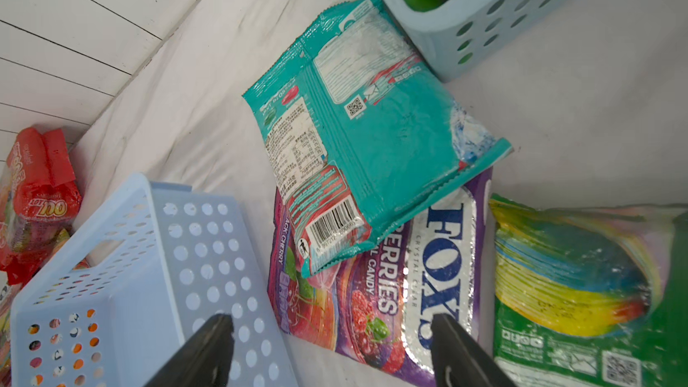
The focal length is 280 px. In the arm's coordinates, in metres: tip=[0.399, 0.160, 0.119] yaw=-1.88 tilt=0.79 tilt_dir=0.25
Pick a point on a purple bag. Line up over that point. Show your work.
Purple bag: pixel (374, 300)
Where the gripper would land: (395, 287)
Offset right in the picture ≈ -0.013 m
Offset up in the picture ≈ -0.008 m
Picture right, in the arm's axes = (cos(yaw), sin(yaw)) = (cos(-1.88), sin(-1.88)) = (-0.304, -0.953)
Picture up, in the arm's axes = (-sin(yaw), cos(yaw)) = (0.953, -0.304)
Move = offset right × picture right + offset up × picture up = -0.013 × (-0.304, -0.953) + (-0.008) × (0.953, -0.304) = (-0.004, 0.015) m
New position = tip + move = (0.399, 0.160) + (-0.004, 0.015) = (0.395, 0.175) m
Length of the move = √((-0.004)² + 0.015²) = 0.016 m
Lined up already (within 0.02 m)? 0.016 < 0.02, so yes
